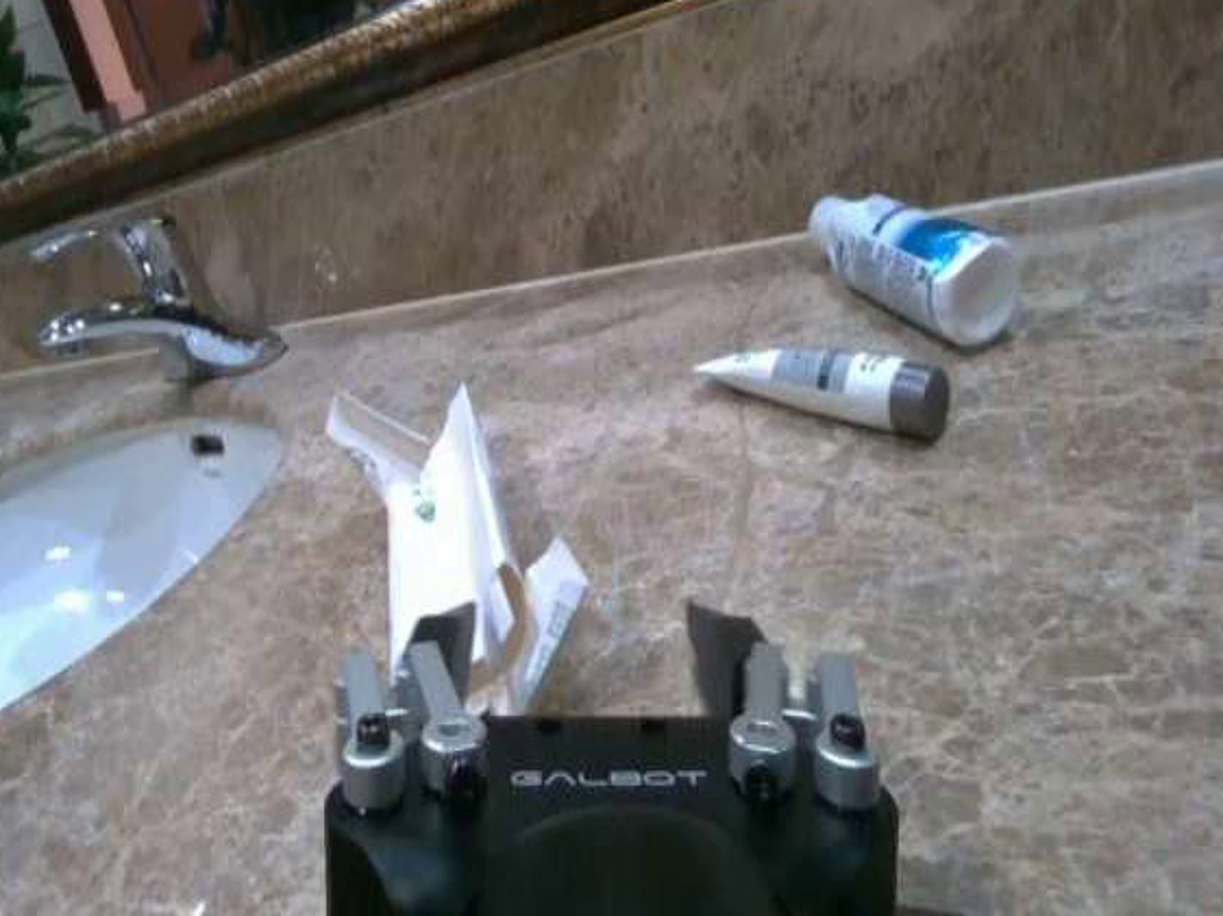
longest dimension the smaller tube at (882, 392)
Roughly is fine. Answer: 10 cm
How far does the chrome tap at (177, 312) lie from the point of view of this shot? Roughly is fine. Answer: 61 cm
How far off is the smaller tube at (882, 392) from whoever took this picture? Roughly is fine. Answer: 28 cm
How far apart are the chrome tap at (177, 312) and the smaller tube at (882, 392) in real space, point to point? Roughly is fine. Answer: 56 cm
